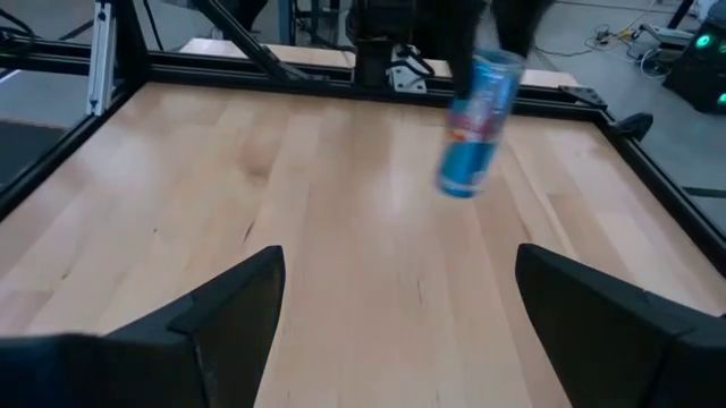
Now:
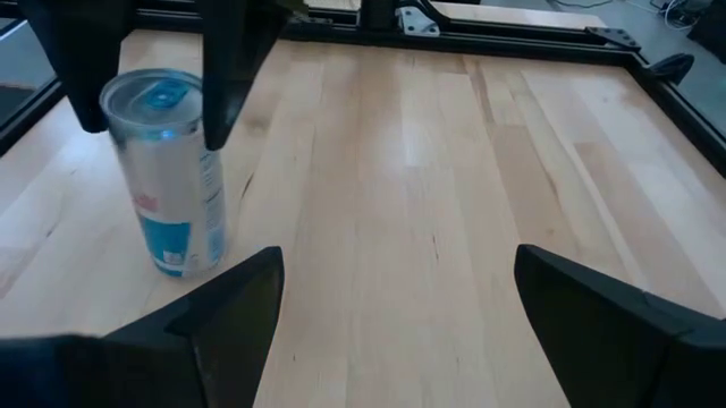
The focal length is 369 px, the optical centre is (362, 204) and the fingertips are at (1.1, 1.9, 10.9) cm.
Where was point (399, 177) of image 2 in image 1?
[388, 224]
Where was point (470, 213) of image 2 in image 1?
[451, 259]
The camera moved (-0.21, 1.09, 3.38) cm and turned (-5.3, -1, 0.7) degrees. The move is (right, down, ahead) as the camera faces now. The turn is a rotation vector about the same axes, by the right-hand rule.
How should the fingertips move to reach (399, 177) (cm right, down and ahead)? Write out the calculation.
In image 1: (388, 224)
Lens distortion: small, but the parallax is too slight for a reliable depth
Depth by eye ≈ 35.0 cm
Right of the camera = (x - centre x) · depth / focal length = (399 - 362) · 35.0 / 369 = 3.5 cm
Down from the camera = (y - centre y) · depth / focal length = (177 - 204) · 35.0 / 369 = -2.6 cm
From the fingertips = (right, down, depth) - fingertips = (3.5, -2.6, 35.0) - (1.1, 1.9, 10.9) = (2.4, -4.5, 24.1) cm
Between the fingers? no
